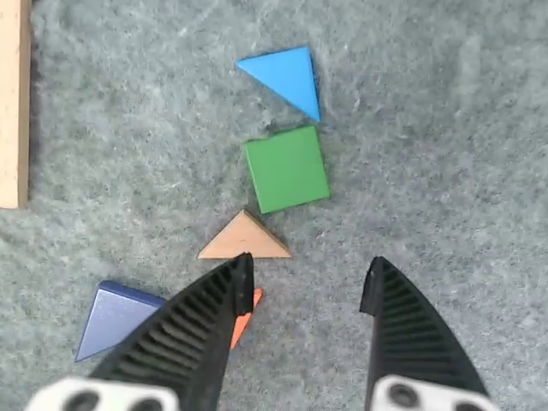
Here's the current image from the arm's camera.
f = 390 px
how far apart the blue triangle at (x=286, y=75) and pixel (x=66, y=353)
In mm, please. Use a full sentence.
The distance from the blue triangle at (x=286, y=75) to pixel (x=66, y=353) is 192 millimetres.
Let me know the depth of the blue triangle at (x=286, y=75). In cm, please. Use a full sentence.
From the lens, the blue triangle at (x=286, y=75) is about 18.2 centimetres away.
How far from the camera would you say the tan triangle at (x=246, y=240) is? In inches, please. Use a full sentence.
The tan triangle at (x=246, y=240) lies at roughly 8.0 inches from the camera.
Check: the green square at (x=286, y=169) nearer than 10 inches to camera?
yes
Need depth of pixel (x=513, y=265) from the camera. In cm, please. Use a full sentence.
From the lens, pixel (x=513, y=265) is about 22.2 centimetres away.
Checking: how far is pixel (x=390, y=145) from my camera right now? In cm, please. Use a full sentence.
Pixel (x=390, y=145) is at a depth of 20.0 centimetres.
